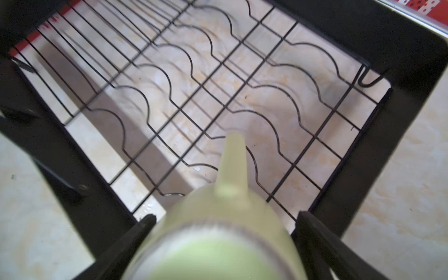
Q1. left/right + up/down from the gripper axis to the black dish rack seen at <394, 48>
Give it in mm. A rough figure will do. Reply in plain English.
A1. 158 millimeters to the right and 93 millimeters up, then it's aligned.

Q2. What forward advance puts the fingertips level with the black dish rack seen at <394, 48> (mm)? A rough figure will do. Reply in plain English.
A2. Approx. 106 millimeters.

